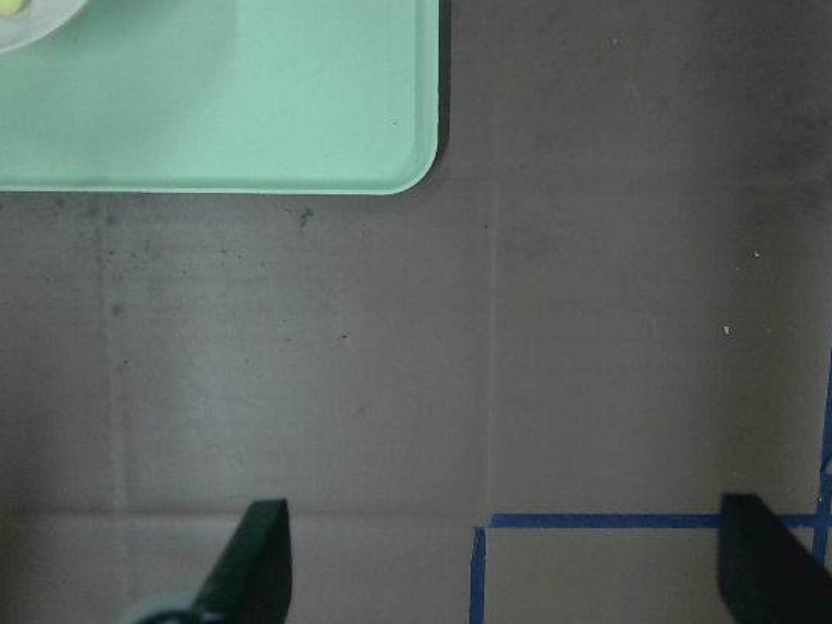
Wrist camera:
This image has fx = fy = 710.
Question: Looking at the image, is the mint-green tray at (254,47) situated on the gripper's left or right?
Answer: For the mint-green tray at (254,47), it's left.

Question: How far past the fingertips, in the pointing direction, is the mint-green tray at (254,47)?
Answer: I'd say 11.5 in.

